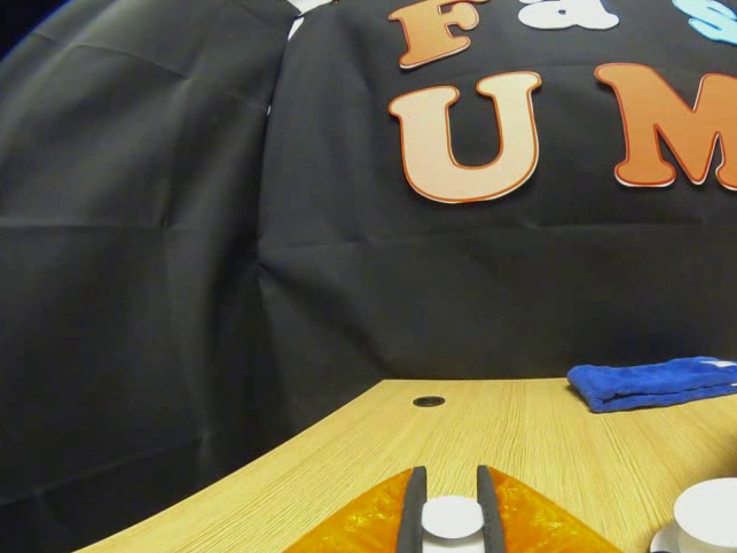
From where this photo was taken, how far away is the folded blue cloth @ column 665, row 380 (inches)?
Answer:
16.2 inches.
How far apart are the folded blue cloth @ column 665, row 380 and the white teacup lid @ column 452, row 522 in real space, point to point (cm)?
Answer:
55.2 centimeters.
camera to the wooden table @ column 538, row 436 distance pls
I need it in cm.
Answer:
39.2 centimeters.
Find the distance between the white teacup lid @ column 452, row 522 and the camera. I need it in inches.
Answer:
3.4 inches.
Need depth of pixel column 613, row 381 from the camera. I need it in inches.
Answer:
17.6 inches.
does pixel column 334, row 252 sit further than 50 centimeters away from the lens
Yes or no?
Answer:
Yes.
